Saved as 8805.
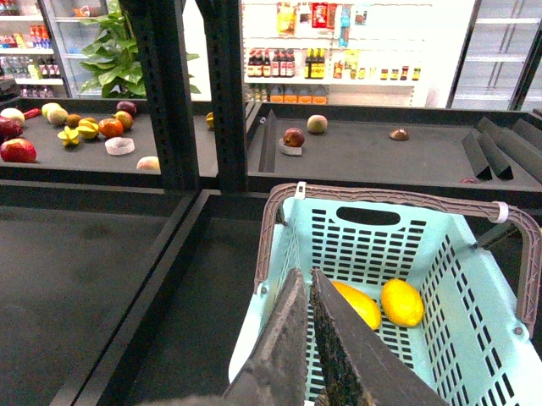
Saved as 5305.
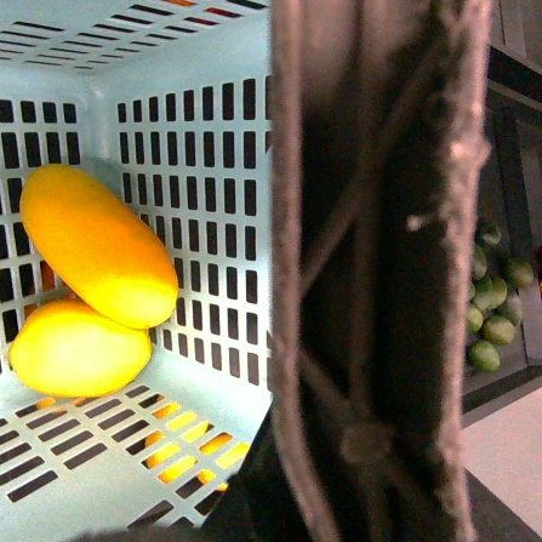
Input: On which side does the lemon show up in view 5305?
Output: left
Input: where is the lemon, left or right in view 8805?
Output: right
